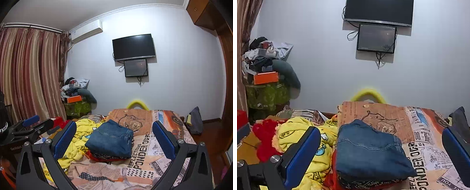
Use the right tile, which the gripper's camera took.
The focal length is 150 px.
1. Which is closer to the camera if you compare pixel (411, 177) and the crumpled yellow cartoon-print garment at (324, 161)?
Pixel (411, 177) is in front.
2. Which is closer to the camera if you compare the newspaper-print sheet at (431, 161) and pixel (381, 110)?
The newspaper-print sheet at (431, 161) is in front.
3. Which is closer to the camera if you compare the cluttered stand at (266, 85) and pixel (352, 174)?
Pixel (352, 174) is in front.
